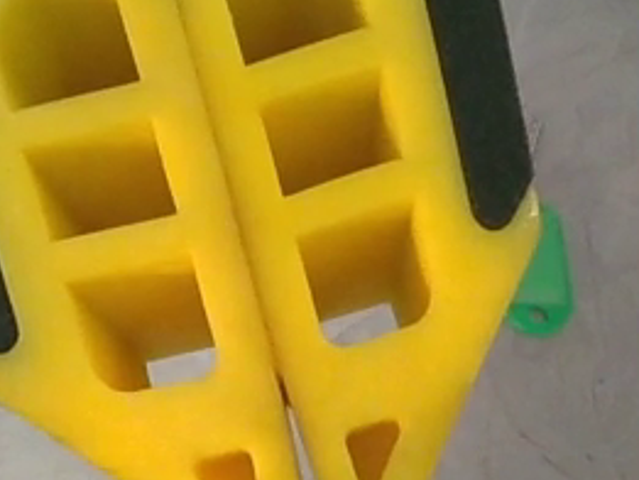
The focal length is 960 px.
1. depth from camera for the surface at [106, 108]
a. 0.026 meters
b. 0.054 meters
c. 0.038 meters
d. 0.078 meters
d
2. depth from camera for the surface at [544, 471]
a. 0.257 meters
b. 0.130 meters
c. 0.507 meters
a
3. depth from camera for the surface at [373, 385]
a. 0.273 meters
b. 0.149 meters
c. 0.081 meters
c
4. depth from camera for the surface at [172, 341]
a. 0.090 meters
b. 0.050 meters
a
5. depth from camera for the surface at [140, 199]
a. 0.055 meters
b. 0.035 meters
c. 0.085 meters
c
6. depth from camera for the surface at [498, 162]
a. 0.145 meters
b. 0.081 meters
b
